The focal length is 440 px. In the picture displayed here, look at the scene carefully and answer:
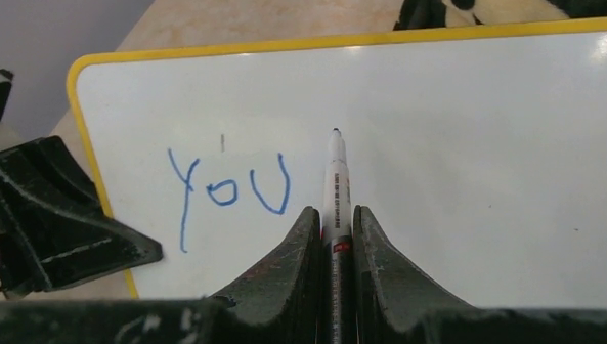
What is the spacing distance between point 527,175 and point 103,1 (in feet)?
2.476

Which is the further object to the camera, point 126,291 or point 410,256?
point 126,291

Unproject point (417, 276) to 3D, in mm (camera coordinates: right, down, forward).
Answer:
(22, 20, 84)

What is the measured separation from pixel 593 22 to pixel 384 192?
0.130 meters

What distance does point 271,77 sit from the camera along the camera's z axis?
0.798 ft

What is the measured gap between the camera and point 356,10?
0.594 metres

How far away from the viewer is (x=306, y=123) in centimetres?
24.5

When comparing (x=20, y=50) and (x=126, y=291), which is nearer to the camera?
(x=126, y=291)

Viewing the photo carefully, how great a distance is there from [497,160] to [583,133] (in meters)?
0.041

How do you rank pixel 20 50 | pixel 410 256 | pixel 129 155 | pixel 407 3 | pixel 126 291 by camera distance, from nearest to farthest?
pixel 410 256 → pixel 129 155 → pixel 407 3 → pixel 126 291 → pixel 20 50

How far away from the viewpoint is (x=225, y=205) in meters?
0.289

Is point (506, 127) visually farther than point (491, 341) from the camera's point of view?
Yes

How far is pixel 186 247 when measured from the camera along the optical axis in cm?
31.5

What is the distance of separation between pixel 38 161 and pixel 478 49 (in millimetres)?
304

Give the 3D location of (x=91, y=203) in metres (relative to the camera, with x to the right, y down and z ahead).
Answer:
(-0.150, 0.022, 0.335)

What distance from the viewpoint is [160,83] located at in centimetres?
27.2

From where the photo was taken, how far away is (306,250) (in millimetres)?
98

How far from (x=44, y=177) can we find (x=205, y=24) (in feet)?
1.410

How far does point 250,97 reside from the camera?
0.829ft

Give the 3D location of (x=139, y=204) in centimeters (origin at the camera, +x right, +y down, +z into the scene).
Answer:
(-10.9, 2.1, 31.4)

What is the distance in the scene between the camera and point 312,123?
243mm

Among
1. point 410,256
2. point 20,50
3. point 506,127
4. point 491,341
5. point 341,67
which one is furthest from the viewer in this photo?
point 20,50

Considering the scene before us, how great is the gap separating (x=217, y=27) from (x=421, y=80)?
1.744 ft
